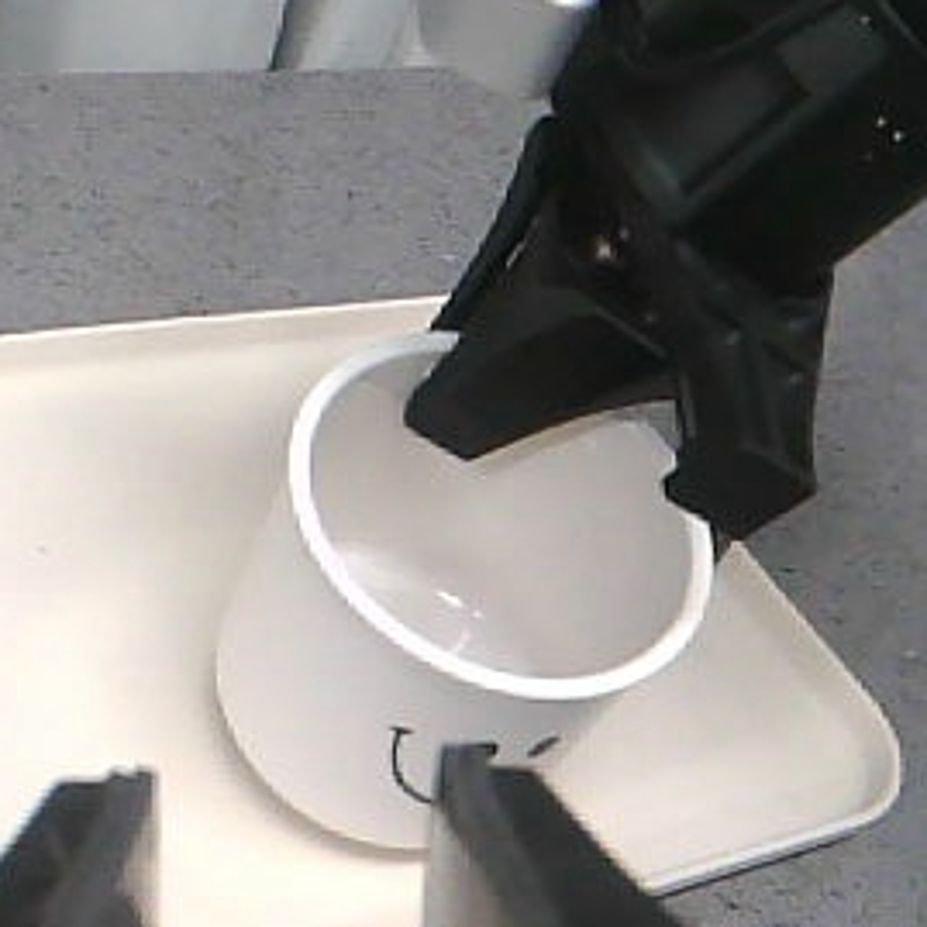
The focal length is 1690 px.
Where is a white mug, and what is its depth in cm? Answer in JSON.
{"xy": [425, 597], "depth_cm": 41.7}
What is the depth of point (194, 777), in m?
0.396
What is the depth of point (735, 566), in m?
0.503
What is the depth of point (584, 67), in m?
0.291
